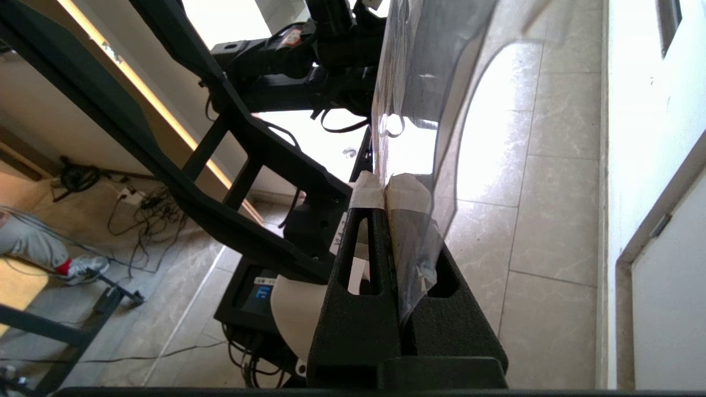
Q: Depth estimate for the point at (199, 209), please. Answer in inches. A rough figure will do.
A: Approximately 10 in
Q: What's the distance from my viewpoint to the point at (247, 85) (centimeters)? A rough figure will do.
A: Approximately 61 cm
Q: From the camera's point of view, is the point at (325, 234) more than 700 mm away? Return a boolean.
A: False
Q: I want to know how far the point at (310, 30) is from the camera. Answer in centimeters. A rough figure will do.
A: Approximately 51 cm
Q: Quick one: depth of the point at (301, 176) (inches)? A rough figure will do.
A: Approximately 13 in
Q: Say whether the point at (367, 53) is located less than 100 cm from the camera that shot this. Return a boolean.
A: True
